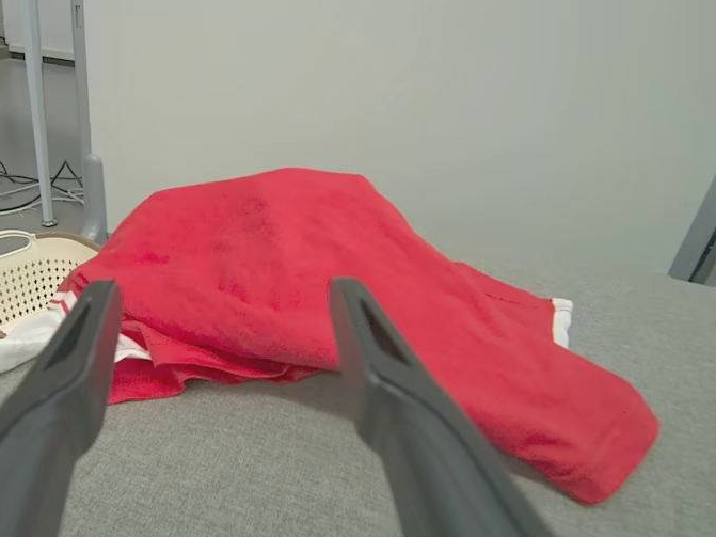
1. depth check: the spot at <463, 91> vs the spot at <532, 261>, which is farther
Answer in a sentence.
Comparing the spot at <532, 261> and the spot at <463, 91>, the more distant object is the spot at <463, 91>.
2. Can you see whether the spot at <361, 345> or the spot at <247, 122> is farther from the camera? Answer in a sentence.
Measured from the camera, the farther of the spot at <361, 345> and the spot at <247, 122> is the spot at <247, 122>.
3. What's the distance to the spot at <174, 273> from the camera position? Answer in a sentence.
In camera coordinates, the spot at <174, 273> has a depth of 309 mm.
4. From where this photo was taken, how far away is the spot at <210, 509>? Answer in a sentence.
The distance between the lens and the spot at <210, 509> is 218 mm.
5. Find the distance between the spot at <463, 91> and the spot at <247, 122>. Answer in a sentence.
The actual distance between the spot at <463, 91> and the spot at <247, 122> is close to 331 mm.
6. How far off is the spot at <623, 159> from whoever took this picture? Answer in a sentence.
The spot at <623, 159> appears at a camera distance of 776 mm.
